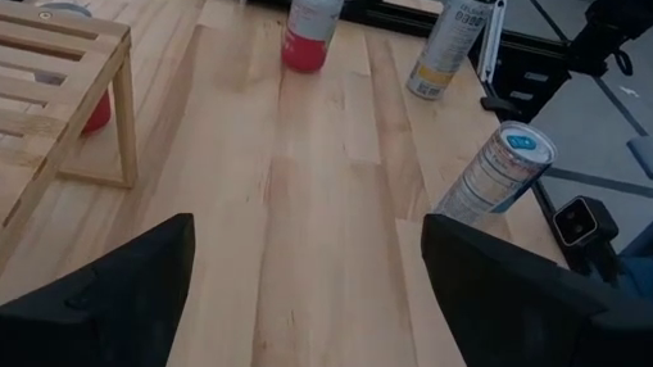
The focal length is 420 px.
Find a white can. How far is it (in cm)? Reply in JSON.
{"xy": [515, 155], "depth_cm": 34.6}
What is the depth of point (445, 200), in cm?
42.8
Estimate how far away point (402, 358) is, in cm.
34.5
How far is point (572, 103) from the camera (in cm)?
265.0
